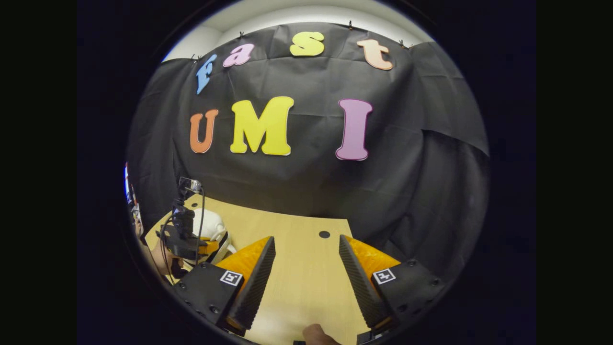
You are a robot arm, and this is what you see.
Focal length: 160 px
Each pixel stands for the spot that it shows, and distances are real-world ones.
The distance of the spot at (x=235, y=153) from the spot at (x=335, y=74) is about sixty-nine centimetres.
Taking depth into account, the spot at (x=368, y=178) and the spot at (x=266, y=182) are fifty-three centimetres apart.
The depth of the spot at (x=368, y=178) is seventy-six centimetres.
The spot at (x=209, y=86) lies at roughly sixty-three centimetres from the camera.
